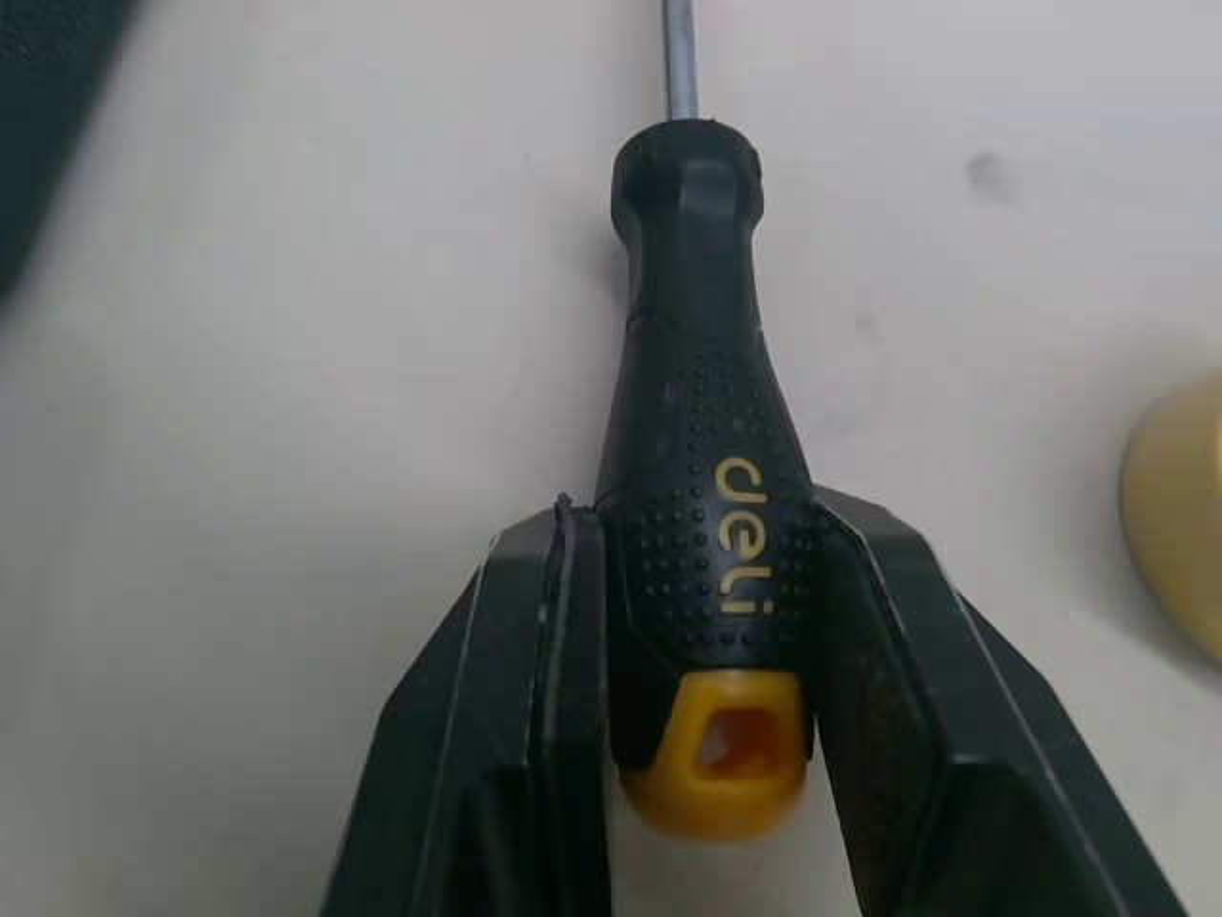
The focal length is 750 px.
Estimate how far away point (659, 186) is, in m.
0.097
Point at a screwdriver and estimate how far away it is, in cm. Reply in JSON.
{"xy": [707, 495], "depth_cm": 8.0}
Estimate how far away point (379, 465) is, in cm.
10.5
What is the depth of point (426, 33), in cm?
12.9
